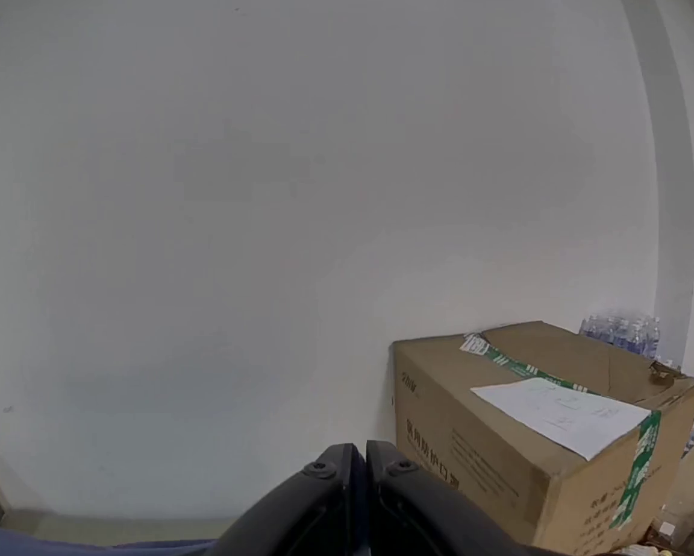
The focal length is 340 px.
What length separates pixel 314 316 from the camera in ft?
2.85

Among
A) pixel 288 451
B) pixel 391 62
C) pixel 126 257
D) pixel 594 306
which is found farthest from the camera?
pixel 594 306

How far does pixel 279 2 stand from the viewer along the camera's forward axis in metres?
0.74

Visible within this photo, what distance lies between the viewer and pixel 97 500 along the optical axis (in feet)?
2.52

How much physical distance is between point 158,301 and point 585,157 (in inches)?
57.19

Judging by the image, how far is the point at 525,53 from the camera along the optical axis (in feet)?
2.99

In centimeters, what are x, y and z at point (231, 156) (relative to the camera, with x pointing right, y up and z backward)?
(-28.3, 29.7, -77.8)

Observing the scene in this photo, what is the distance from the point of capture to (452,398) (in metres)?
0.59

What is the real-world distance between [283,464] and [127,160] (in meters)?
0.93

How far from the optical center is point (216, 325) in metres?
0.82

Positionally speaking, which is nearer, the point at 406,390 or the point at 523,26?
the point at 406,390

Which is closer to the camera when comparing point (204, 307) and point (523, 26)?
point (204, 307)

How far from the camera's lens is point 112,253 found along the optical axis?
2.424ft

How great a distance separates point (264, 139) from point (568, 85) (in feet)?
3.59

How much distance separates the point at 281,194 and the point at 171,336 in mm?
452

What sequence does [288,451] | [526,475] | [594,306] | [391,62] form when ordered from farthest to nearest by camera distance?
[594,306], [288,451], [391,62], [526,475]

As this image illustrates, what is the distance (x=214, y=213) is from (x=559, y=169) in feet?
3.55

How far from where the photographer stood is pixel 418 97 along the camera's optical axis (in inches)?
33.57

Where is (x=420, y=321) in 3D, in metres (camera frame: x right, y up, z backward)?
(0.206, -0.120, -0.935)

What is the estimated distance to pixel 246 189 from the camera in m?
0.80

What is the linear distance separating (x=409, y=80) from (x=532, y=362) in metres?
0.81

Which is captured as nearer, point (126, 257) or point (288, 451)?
point (126, 257)

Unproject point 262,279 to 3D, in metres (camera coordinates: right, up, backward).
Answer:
(-0.209, -0.002, -0.830)
